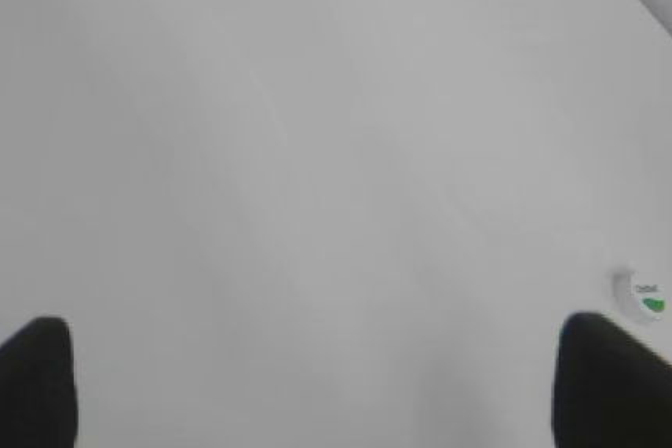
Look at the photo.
Still short of the cap seen at (644, 299) after the jaws advance 18 inches straight ahead? (yes/no)

no

Tell me the sideways distance I'd have to cover to line up with the cap seen at (644, 299).

right by 8 inches

